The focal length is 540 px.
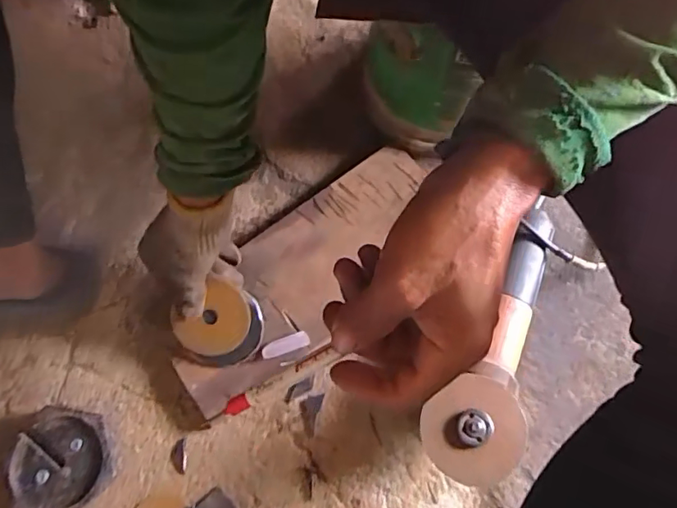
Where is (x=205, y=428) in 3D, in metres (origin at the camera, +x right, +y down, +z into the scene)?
(-0.132, 0.173, 0.538)

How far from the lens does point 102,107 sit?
0.687 metres

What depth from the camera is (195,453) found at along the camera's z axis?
1.738 ft

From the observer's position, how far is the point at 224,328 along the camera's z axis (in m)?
0.561

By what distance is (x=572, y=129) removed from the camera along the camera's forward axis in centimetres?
22.7

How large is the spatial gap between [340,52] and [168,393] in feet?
1.515

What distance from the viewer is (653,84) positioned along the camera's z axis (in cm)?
23.2

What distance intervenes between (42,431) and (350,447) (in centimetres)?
29.4

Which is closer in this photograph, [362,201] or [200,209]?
[200,209]

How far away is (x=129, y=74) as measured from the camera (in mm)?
697

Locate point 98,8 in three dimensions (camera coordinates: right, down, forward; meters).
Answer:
(-0.317, -0.325, 0.718)

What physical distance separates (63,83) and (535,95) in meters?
0.644

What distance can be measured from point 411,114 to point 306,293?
232mm

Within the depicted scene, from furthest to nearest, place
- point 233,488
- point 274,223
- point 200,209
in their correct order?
point 274,223 > point 233,488 > point 200,209

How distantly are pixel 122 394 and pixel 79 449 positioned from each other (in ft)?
0.203

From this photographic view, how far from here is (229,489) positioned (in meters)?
0.516

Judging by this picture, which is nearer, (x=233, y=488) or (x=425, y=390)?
(x=425, y=390)

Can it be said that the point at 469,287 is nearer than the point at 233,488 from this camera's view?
Yes

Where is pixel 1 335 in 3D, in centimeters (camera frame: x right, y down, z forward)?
(-35.1, 8.5, 56.4)

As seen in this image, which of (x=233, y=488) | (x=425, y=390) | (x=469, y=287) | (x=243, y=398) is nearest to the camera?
(x=469, y=287)

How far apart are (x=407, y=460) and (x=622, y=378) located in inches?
9.26

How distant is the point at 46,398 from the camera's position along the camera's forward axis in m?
0.542

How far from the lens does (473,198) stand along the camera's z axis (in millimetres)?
234
